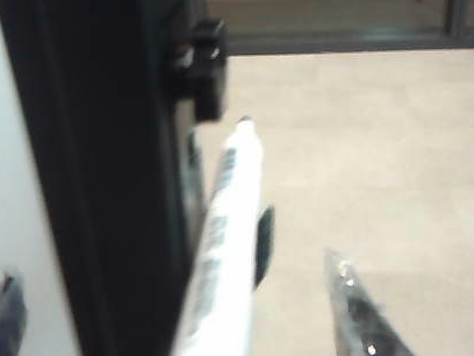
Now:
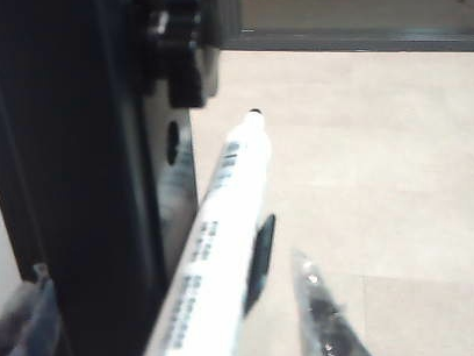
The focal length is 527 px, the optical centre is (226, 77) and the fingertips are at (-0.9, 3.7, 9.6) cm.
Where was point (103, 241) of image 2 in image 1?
[144, 231]
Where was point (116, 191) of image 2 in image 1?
[154, 190]
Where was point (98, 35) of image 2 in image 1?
[147, 68]
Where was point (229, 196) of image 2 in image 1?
[232, 193]
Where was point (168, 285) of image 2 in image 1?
[190, 268]
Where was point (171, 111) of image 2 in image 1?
[192, 125]
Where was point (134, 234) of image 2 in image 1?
[168, 224]
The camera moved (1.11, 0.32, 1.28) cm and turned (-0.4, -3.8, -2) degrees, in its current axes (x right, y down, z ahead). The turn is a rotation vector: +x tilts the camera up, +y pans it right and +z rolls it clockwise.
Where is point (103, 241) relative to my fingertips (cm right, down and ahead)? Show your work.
In image 1: (144, 231)
Lens distortion: small
Corrected for the turn = (144, 231) rotated by (0.4, 3.8, 2) degrees = (174, 223)
Shift in x = 174 - 103 = 71 px
Pixels from centre = 174 - 226 = -52 px
Depth = (focal length * move right - pixels from centre * move ahead) / shift = (527 * 1.11 - (-52) * 1.28) / 71 = (584.97 - (-66.56)) / 71 = 651.53 / 71 = 9.2 cm
Right of the camera = (x - centre x) * depth / focal length = (103 - 226) * 9.2 / 527 = -2.1 cm
Down from the camera = (y - centre y) * depth / focal length = (241 - 77) * 9.2 / 527 = 2.9 cm
Offset = (right, down, depth) - fingertips = (-2.1, 2.9, 9.2) - (-0.9, 3.7, 9.6) = (-1.2, -0.8, -0.4) cm
Between the fingers? yes
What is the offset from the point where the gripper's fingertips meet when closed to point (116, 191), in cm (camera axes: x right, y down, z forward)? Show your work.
In image 1: (154, 190)
Lens distortion: small
Corrected for the turn = (154, 190) rotated by (0.4, 3.8, 2) degrees = (186, 183)
Shift in x = 186 - 116 = 70 px
Pixels from centre = 186 - 226 = -40 px
Depth = (focal length * move right - pixels from centre * move ahead) / shift = (527 * 1.11 - (-40) * 1.28) / 70 = (584.97 - (-51.2)) / 70 = 636.17 / 70 = 9.1 cm
Right of the camera = (x - centre x) * depth / focal length = (116 - 226) * 9.1 / 527 = -1.9 cm
Down from the camera = (y - centre y) * depth / focal length = (191 - 77) * 9.1 / 527 = 2.0 cm
Offset = (right, down, depth) - fingertips = (-1.9, 2.0, 9.1) - (-0.9, 3.7, 9.6) = (-1.0, -1.7, -0.5) cm
Between the fingers? maybe
